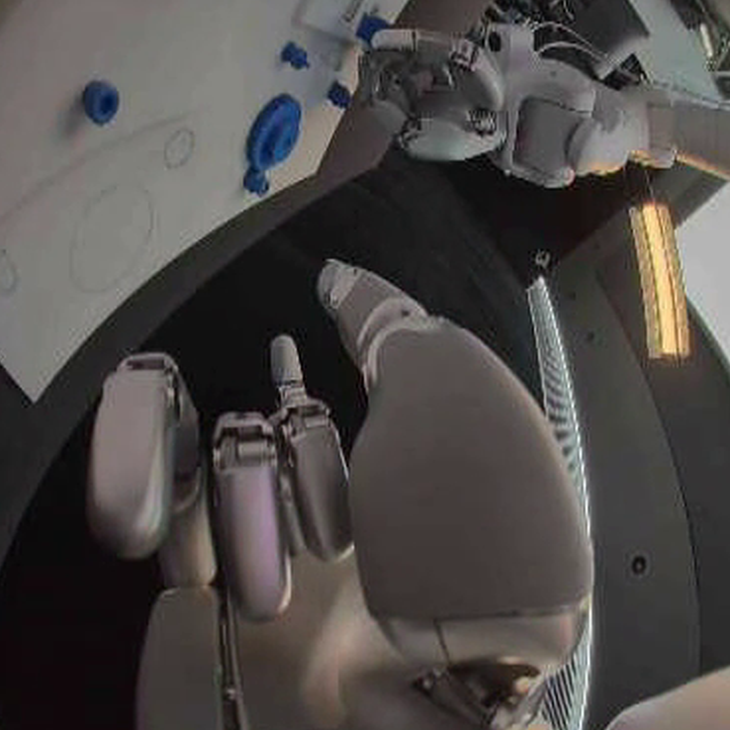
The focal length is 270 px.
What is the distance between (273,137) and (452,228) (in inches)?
73.44

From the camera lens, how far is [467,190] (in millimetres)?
2191

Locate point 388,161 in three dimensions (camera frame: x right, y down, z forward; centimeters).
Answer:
(15.9, -110.0, 161.6)

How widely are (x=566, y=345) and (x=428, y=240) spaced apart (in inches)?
51.77

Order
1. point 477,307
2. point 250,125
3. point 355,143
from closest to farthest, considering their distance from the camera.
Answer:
point 250,125 < point 355,143 < point 477,307

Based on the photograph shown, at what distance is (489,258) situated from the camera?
207.5 centimetres

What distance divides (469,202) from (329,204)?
1.72 meters

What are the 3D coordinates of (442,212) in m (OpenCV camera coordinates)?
(0.558, -0.893, 1.799)

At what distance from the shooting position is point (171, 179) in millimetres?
138

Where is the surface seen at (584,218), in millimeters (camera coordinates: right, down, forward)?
(2110, -1173, 1947)

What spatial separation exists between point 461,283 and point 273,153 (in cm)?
153.5

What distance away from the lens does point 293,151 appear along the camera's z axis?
0.27 metres

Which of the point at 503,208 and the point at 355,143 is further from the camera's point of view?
the point at 503,208

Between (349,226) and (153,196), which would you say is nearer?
(153,196)

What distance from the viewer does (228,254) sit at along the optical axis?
0.30 metres

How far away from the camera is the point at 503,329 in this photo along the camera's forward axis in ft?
5.65

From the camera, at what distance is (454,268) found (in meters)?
1.57

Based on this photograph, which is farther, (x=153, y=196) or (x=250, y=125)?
(x=250, y=125)

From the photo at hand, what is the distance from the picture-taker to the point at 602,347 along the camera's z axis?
143.9cm

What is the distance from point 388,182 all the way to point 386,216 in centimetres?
31.4

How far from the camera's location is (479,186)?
2.15 m

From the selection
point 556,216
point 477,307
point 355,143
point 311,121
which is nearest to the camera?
point 311,121

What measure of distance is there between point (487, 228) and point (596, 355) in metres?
1.34
